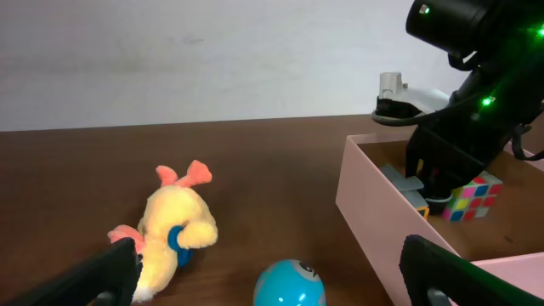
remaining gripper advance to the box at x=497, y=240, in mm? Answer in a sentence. To be level with the box at x=497, y=240, the gripper must still advance 177 mm.
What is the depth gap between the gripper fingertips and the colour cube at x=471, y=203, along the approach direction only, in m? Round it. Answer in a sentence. The along-axis distance from the fingertips to the colour cube at x=471, y=203 works out to 0.21 m.
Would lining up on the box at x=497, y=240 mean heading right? yes
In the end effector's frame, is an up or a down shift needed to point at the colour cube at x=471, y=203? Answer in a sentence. In the tool frame, the vertical direction toward the colour cube at x=471, y=203 is down.
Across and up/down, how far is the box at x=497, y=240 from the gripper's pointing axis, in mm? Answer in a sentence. The sideways and vertical offset from the gripper's axis to the box at x=497, y=240 is 268 mm to the right and 165 mm down.
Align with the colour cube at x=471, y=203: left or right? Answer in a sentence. For alignment with the colour cube at x=471, y=203, the direction of travel is right.
